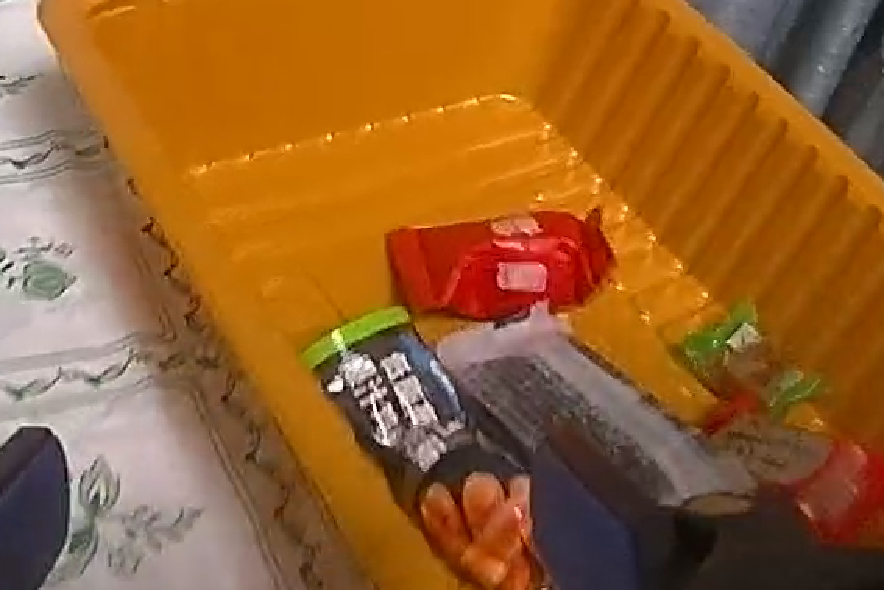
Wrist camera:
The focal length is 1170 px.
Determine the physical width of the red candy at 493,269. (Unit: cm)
Best guess: 3 cm.
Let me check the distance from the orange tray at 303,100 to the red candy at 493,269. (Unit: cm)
The distance is about 9 cm.
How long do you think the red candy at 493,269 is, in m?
close to 0.07 m
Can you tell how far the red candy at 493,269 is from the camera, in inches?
The camera is 14 in from the red candy at 493,269.
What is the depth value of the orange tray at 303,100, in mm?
About 399 mm from the camera.
